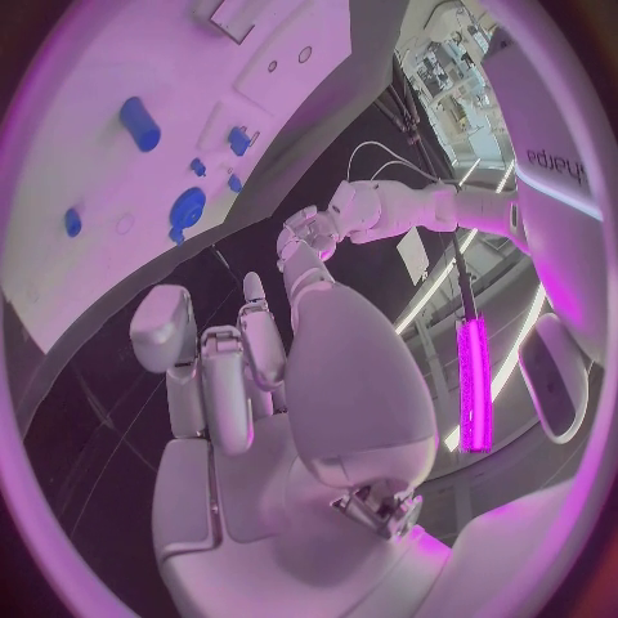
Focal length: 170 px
Question: Could you estimate how far the spot at pixel (435, 365) is from the camera in inches?
Answer: About 82.0 inches.

Question: Say the depth of the spot at pixel (392, 316). I need it in inches.
Answer: About 45.9 inches.

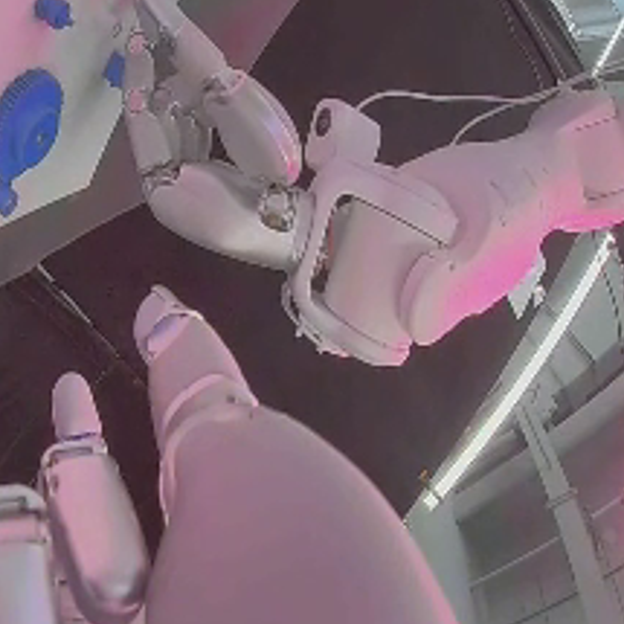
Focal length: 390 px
Question: Could you estimate how far the spot at pixel (195, 265) is from the camera in inches?
Answer: About 41.2 inches.

Question: Say the depth of the spot at pixel (10, 364). I need it in inches.
Answer: About 27.8 inches.

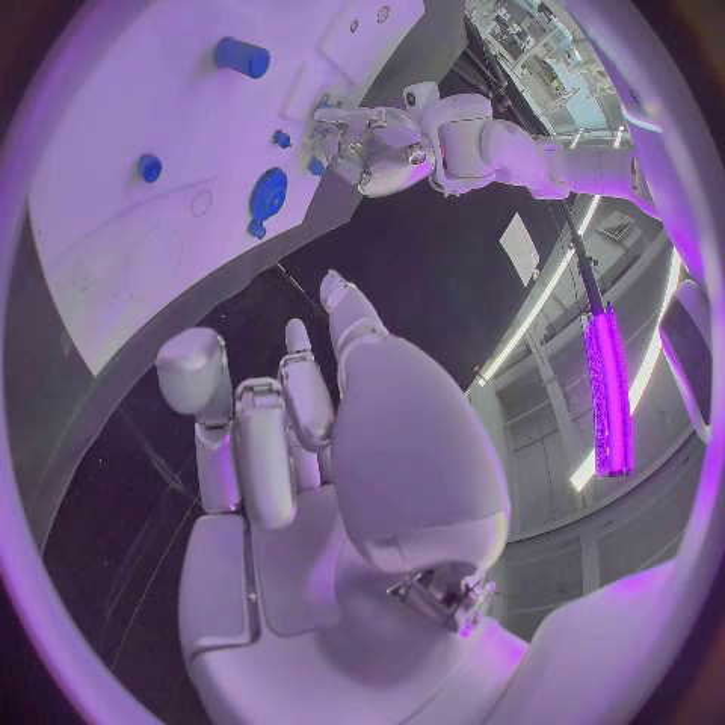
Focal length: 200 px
Question: Could you estimate how far the spot at pixel (314, 268) is from the camera in inches?
Answer: About 41.4 inches.

Question: Say the depth of the spot at pixel (256, 154). I need it in inches.
Answer: About 6.2 inches.

